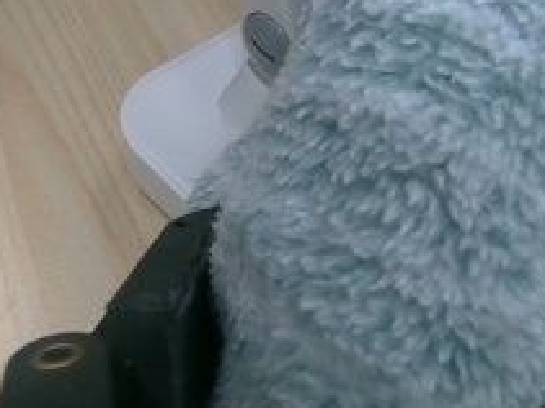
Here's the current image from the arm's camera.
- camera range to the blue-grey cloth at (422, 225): 2 inches
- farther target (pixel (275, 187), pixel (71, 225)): pixel (71, 225)
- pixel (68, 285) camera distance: 5 inches
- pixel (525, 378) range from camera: 2 inches
